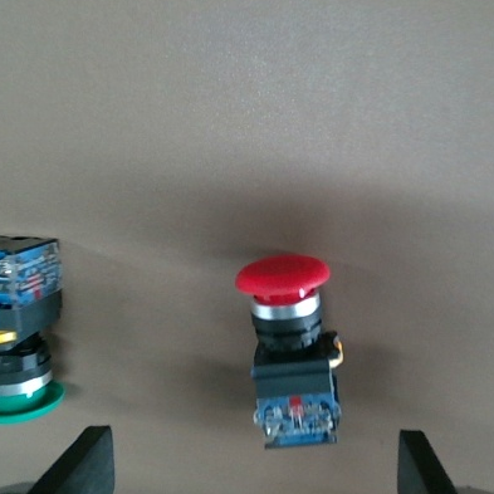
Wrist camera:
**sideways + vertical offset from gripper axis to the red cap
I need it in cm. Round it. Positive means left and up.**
[-1, 5]

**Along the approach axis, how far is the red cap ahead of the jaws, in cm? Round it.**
3

